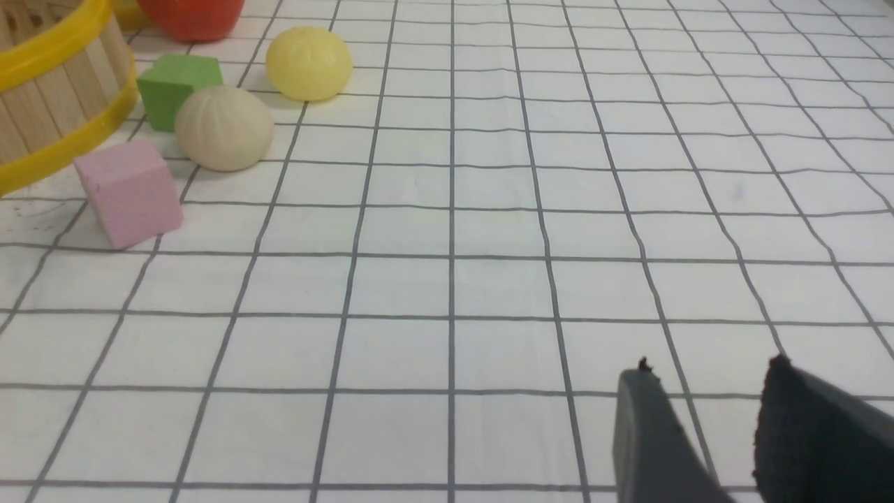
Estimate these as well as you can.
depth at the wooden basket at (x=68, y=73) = 34.3 cm.
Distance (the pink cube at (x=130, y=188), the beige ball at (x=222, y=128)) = 6.2 cm.
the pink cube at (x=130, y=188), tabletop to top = 3.8 cm.
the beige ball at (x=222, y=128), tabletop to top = 3.8 cm.
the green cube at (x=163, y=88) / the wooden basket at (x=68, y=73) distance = 4.7 cm.
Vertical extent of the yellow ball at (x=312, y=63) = 3.9 cm.
